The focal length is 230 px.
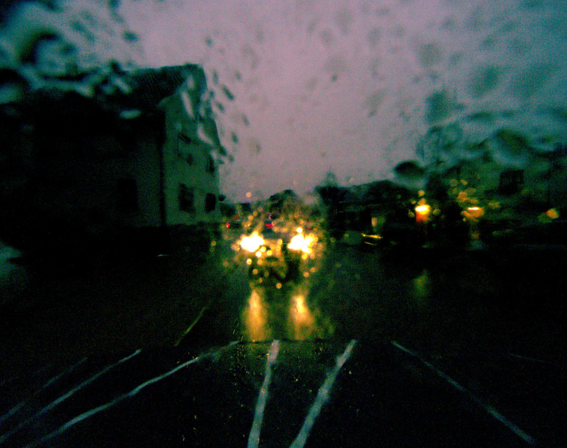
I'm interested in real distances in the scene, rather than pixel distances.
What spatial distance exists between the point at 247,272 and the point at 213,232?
979 cm

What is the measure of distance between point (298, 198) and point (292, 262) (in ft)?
233

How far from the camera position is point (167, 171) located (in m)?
10.7

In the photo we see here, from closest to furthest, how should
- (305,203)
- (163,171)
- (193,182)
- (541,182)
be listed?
(163,171) < (193,182) < (541,182) < (305,203)

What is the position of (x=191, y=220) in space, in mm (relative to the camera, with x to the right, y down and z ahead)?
(-5400, -173, 13203)

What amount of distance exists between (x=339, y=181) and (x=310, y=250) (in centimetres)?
1195

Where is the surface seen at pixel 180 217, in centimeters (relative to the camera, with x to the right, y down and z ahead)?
(-544, -31, 1191)

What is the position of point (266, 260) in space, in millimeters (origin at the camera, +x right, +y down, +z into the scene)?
(-535, 1125, 7027)

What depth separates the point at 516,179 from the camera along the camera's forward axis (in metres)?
23.0

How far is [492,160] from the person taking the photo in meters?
27.8

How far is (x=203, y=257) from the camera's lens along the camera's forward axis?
414 inches

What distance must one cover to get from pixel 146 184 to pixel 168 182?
98 centimetres

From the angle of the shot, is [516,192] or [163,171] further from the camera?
[516,192]

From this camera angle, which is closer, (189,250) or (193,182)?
(189,250)

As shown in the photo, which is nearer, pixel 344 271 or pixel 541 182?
pixel 344 271

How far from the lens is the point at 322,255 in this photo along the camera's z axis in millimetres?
11078

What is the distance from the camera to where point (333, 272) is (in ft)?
24.2

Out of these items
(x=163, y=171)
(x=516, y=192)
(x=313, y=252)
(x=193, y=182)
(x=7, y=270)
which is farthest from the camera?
(x=516, y=192)

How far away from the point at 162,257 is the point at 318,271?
282 inches

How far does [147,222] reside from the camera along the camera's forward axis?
1058 cm

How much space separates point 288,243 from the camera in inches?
280

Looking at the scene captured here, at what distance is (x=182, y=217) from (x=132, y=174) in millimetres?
3039

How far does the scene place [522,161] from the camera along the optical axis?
2247 centimetres
